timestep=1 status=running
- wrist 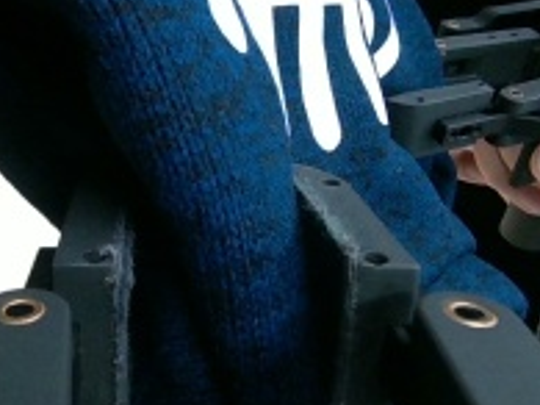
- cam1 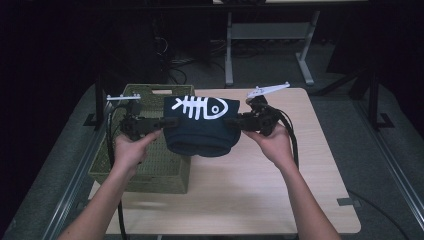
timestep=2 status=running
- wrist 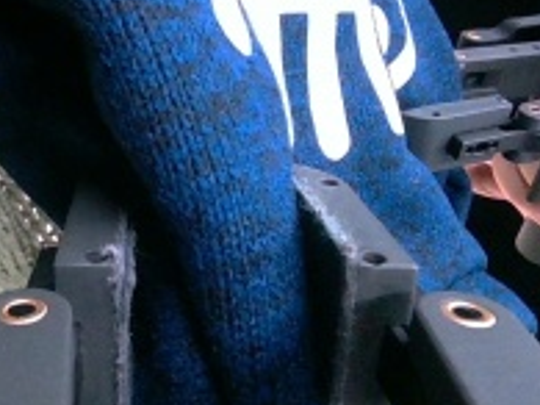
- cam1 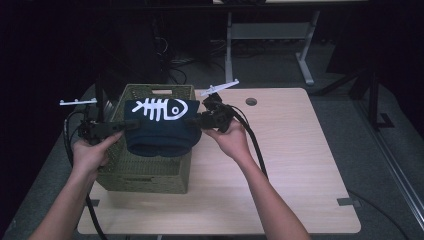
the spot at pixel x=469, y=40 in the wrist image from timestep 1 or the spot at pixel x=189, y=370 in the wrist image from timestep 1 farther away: the spot at pixel x=469, y=40 in the wrist image from timestep 1
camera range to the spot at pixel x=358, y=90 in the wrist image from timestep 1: 18.4 centimetres
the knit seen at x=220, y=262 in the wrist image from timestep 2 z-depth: 8.4 centimetres
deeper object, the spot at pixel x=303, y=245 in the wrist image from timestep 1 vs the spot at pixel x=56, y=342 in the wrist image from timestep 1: the spot at pixel x=303, y=245 in the wrist image from timestep 1
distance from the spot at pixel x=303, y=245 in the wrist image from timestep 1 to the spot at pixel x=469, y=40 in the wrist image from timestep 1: 19.9 centimetres
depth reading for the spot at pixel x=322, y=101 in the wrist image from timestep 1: 17.1 centimetres
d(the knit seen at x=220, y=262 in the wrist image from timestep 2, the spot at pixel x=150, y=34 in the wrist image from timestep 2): 3.2 centimetres
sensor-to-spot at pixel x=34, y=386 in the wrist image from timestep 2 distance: 5.6 centimetres
